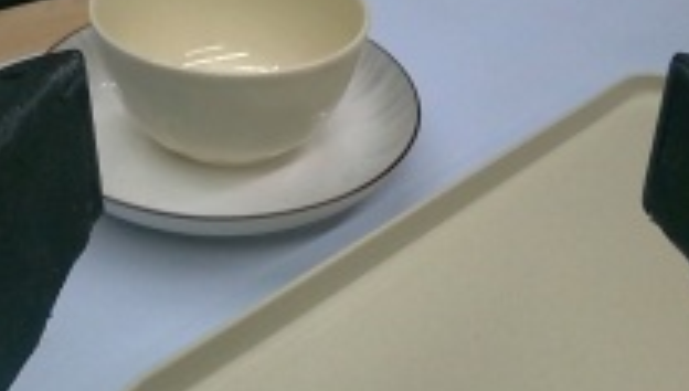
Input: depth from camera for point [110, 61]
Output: 281 mm
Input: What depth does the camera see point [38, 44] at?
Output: 441 mm
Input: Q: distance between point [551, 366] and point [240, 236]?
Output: 130 mm
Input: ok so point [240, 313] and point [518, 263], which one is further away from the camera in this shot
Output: point [518, 263]
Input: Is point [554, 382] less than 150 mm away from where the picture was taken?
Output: no
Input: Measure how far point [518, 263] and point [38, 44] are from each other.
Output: 324 mm
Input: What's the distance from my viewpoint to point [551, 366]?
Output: 264 mm
